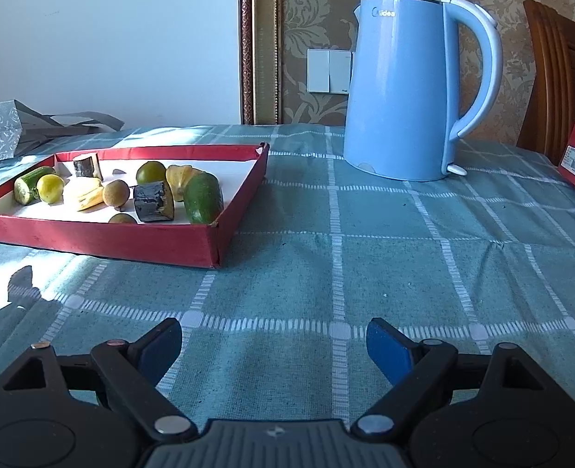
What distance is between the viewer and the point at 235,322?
0.661 feet

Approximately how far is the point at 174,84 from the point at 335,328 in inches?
27.96

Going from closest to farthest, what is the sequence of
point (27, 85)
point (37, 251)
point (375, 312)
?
point (375, 312) → point (37, 251) → point (27, 85)

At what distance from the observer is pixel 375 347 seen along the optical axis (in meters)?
0.120

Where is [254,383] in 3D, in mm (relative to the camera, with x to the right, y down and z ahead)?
(-16, 75, 163)

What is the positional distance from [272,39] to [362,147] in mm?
350

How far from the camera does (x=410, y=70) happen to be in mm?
349

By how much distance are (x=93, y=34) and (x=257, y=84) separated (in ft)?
1.532

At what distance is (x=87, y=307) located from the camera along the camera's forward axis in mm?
203

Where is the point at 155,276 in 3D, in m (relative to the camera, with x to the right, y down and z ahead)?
(-0.095, 0.030, 0.236)

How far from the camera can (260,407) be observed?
0.497 ft

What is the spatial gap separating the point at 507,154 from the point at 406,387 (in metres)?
0.629

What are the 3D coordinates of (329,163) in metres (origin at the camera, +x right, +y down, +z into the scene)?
(0.055, -0.092, 0.443)

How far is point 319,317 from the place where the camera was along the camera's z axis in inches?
8.04

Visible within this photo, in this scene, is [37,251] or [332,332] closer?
[332,332]

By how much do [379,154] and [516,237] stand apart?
18.9 centimetres

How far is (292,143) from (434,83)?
0.752 ft

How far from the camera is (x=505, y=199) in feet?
1.199

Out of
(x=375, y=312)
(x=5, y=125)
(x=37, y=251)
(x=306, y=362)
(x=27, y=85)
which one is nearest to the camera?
(x=306, y=362)

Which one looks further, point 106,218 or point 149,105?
point 149,105

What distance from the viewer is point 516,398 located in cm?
5.5

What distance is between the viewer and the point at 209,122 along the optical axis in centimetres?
74.2

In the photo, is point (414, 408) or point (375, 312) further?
point (375, 312)
